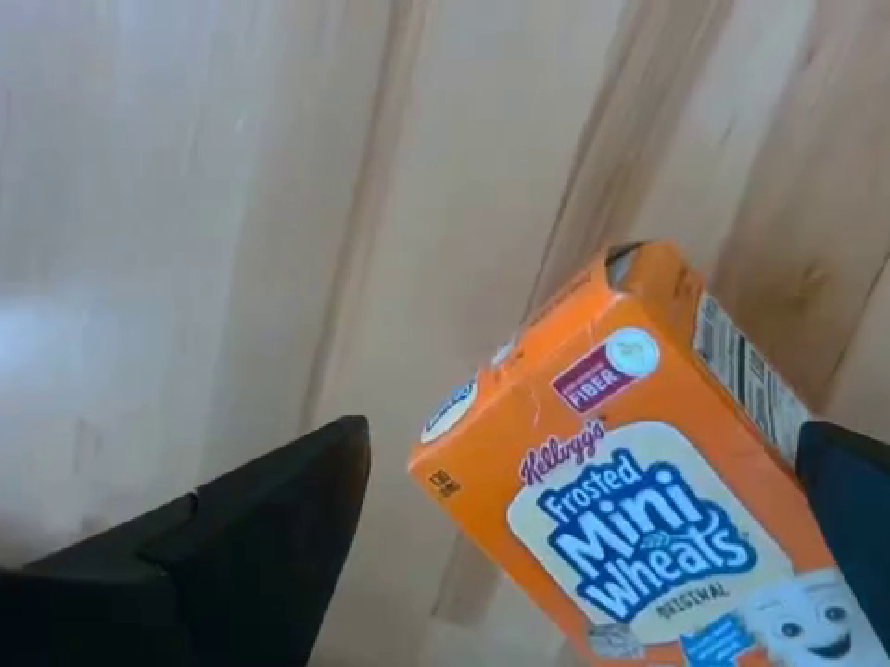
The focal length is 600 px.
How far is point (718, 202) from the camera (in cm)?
15.3
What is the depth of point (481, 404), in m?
0.111
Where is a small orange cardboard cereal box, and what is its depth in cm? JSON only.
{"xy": [646, 484], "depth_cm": 10.7}
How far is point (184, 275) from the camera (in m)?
0.178
